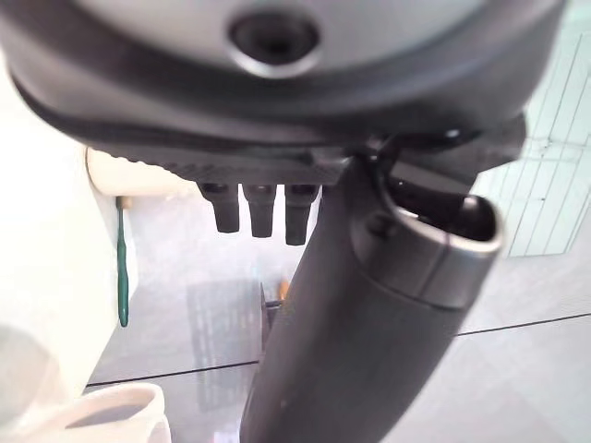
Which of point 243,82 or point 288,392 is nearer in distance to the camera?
point 243,82

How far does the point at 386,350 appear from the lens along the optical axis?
6.1 cm

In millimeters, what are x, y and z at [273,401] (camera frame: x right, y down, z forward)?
(-7, 54, 90)

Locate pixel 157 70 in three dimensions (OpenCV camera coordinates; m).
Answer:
(-0.022, -0.025, 0.043)

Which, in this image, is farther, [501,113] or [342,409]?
[342,409]

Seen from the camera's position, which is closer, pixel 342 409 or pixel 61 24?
pixel 61 24

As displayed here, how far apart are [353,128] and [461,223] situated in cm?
3.2

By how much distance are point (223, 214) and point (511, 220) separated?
696 mm

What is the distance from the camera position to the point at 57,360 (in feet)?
0.86

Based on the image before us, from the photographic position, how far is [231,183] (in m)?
0.10

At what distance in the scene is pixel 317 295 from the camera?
6.9 cm

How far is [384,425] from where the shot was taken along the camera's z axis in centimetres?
7.1

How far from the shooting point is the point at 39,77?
1.90 inches

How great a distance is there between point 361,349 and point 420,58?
5.7cm

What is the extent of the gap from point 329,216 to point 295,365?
0.04 meters

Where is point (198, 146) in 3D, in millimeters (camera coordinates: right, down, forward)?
(-19, -17, 55)

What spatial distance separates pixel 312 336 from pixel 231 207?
9.9 cm

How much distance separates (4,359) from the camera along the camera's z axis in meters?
0.20

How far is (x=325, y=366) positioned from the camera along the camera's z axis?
2.74 inches

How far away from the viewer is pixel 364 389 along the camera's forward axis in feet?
0.22
